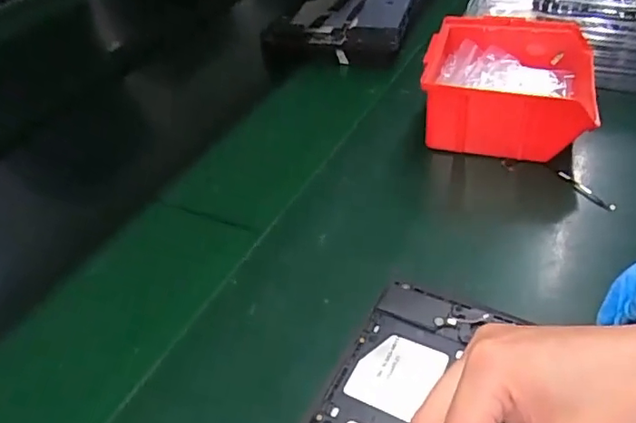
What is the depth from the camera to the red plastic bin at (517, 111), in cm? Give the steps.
Opposite edges: (421, 89), (596, 89)
Actual size parallel to the image plane ≈ 15.2 cm
Size in pixels = 596 - 421 = 175 px
Focal length ≈ 540 px
Distance = focal length * actual size / size in pixels = 540 * 15.2 / 175 = 46.9 cm
